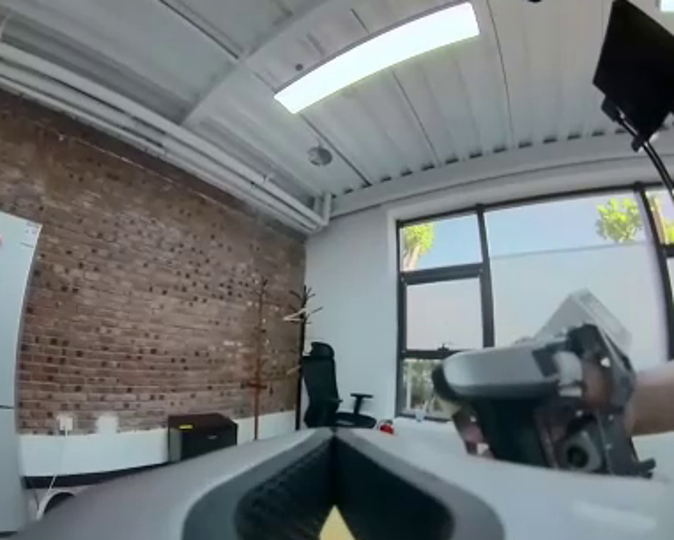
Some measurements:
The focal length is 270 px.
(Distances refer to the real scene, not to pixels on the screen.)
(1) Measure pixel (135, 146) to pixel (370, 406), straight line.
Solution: 3.10 meters
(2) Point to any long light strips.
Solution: (375, 54)
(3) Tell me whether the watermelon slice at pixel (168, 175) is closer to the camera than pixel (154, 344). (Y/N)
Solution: I can't tell, because I don't see any watermelon slice.
